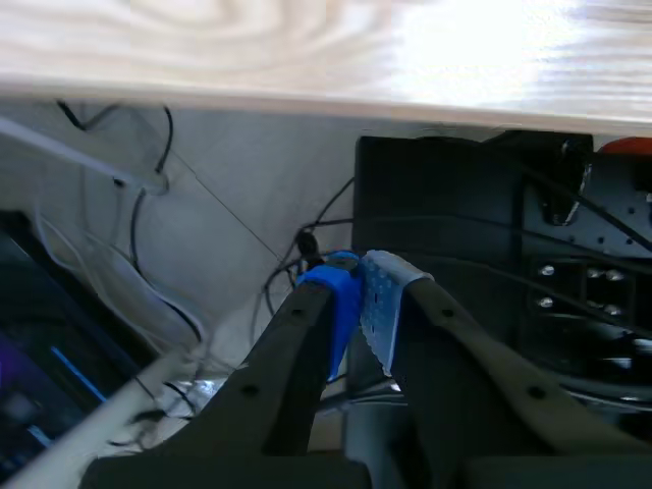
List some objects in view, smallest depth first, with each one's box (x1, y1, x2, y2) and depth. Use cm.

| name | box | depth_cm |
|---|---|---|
| black cable | [564, 388, 652, 413] | 31.5 |
| black cable | [496, 158, 652, 252] | 37.0 |
| black cable | [56, 100, 119, 131] | 83.2 |
| white cable | [36, 214, 174, 354] | 85.3 |
| black cable | [129, 106, 204, 343] | 85.4 |

